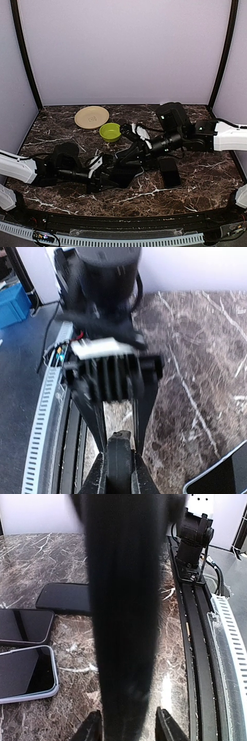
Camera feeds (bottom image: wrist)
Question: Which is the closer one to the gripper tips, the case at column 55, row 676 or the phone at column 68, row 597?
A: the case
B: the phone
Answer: A

